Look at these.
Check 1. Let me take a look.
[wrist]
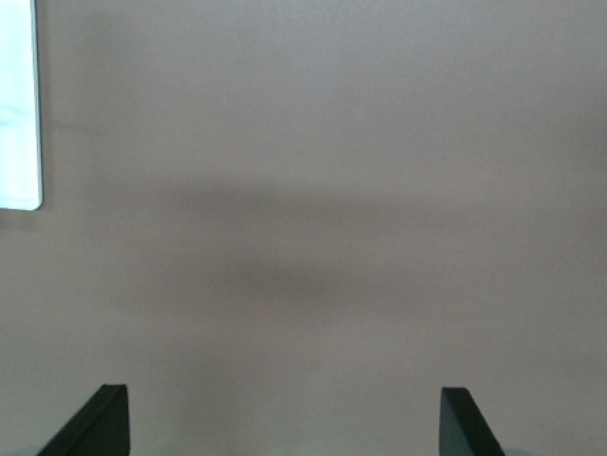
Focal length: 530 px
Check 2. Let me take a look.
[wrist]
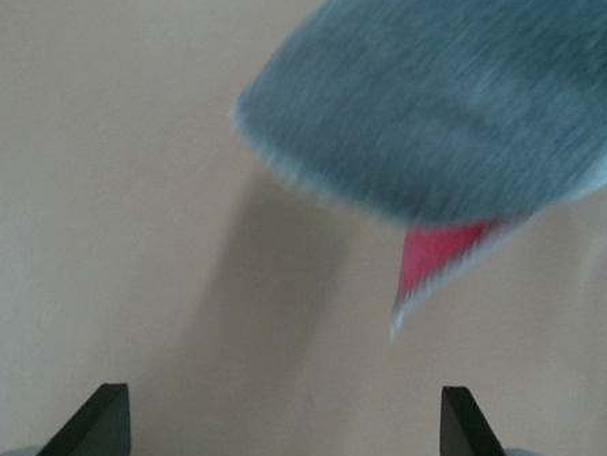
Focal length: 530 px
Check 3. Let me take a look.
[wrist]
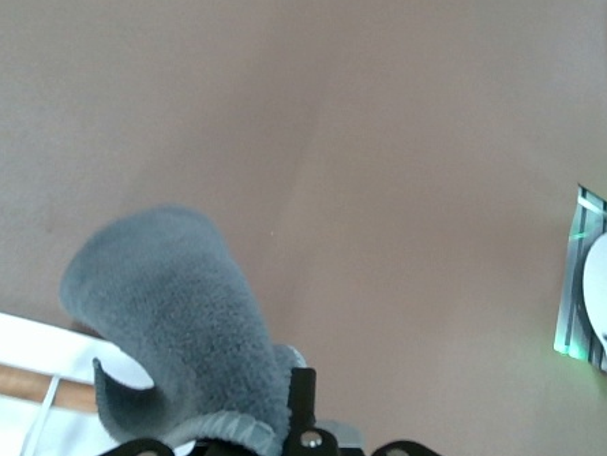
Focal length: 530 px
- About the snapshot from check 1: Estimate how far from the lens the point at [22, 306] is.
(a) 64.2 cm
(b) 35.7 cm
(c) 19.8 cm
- (a)
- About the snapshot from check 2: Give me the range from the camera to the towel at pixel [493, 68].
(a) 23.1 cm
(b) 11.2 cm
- (b)
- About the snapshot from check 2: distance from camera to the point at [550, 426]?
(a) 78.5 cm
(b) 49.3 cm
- (b)
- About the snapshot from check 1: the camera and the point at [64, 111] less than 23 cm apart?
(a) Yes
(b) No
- (b)
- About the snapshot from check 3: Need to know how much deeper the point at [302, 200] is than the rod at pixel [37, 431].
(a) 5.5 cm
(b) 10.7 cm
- (b)
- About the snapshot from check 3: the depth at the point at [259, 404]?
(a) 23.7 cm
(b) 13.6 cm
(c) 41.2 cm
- (b)
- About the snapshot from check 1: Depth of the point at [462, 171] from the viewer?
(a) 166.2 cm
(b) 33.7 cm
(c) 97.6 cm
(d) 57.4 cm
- (d)
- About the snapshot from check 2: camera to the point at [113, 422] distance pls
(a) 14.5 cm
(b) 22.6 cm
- (a)
